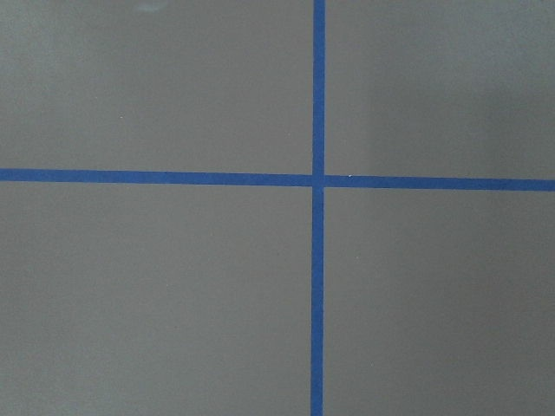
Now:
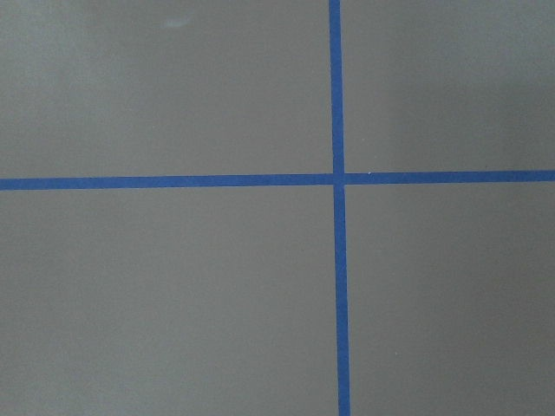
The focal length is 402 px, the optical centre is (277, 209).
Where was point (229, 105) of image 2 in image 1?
[204, 98]
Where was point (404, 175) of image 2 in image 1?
[385, 179]
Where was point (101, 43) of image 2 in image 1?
[67, 25]
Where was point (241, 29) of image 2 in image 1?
[220, 18]
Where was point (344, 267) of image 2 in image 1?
[321, 273]
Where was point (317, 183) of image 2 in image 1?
[296, 184]
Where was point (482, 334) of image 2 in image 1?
[459, 345]
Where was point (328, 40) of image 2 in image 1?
[311, 34]
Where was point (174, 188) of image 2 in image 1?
[142, 184]
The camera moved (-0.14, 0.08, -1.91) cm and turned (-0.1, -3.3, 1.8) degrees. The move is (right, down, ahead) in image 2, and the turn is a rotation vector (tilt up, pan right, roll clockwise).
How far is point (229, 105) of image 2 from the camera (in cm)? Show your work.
Same point in image 1: (204, 98)
Lens distortion: small
With the camera's turn undone = (204, 98) rotated by (0.1, 3.3, -1.8) degrees = (224, 100)
Shift in x = 224 - 229 = -5 px, too small to triangulate
Estimated depth: about 35.2 cm
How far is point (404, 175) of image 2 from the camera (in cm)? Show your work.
Same point in image 1: (385, 179)
Lens distortion: small
With the camera's turn undone = (385, 179) rotated by (0.1, 3.3, -1.8) degrees = (409, 174)
Shift in x = 409 - 404 = 5 px, too small to triangulate
Estimated depth: about 35.1 cm
